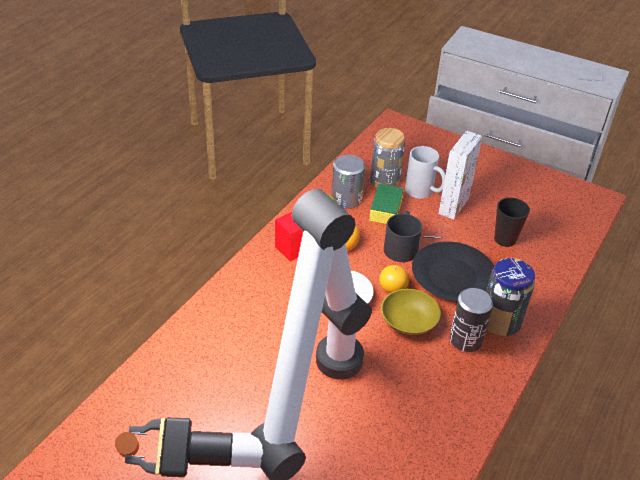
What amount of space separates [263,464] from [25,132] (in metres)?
2.436

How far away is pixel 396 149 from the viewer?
1.865 m

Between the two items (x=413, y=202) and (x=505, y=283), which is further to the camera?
(x=413, y=202)

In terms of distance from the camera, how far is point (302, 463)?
130.4cm

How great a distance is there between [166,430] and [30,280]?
1571mm

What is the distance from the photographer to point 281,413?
4.167 feet

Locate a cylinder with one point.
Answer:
[127,444]

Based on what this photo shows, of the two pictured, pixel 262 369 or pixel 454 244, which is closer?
pixel 262 369

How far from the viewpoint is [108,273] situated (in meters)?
2.711

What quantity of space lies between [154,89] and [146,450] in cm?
244.3

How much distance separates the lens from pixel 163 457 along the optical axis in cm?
127.0

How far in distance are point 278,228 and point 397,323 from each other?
1.089 ft

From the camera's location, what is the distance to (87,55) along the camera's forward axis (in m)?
3.753

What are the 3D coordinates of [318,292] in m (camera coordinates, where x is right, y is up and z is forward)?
(-0.002, -0.082, 1.250)

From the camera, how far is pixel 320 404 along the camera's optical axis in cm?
147.7

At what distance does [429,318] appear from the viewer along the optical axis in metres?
1.631

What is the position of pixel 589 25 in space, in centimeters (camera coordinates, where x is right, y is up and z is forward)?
(140.5, 111.8, 417.0)

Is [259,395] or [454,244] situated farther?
[454,244]

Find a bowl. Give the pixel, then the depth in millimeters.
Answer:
[410, 311], 1651 millimeters
